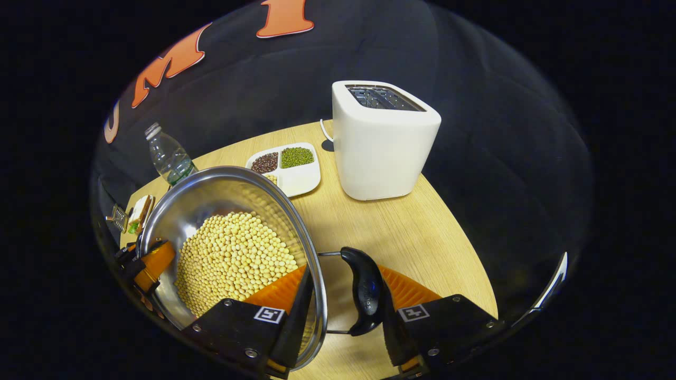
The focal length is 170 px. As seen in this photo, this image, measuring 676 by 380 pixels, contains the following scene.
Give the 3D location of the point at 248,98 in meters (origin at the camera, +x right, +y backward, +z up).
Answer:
(-0.256, -0.380, 0.366)

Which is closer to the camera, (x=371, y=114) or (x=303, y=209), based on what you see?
(x=371, y=114)

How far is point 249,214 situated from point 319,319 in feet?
0.544

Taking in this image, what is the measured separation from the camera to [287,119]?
0.479 meters

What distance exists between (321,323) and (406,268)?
6.22 inches

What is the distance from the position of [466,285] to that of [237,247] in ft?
1.046

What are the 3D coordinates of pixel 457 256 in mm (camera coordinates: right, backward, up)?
(188, -204, -85)

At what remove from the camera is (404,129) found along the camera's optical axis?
150 mm

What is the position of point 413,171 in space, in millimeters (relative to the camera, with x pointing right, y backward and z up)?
(107, -211, 53)

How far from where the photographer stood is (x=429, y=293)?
0.082 m

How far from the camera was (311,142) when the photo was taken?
0.383m

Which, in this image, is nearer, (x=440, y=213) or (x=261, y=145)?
(x=440, y=213)

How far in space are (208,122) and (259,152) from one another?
0.299 metres

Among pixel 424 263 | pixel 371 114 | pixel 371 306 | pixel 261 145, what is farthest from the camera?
pixel 261 145

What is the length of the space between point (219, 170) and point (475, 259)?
0.380 meters

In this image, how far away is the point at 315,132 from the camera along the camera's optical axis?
411 millimetres

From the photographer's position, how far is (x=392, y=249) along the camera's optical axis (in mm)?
223

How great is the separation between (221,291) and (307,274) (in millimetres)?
134

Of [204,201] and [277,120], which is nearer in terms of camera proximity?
[204,201]

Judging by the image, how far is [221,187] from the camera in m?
0.174

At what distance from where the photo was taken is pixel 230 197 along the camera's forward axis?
0.621 ft

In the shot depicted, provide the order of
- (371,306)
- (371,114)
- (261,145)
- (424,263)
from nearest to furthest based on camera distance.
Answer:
(371,306)
(371,114)
(424,263)
(261,145)

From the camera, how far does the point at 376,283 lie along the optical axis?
0.352ft
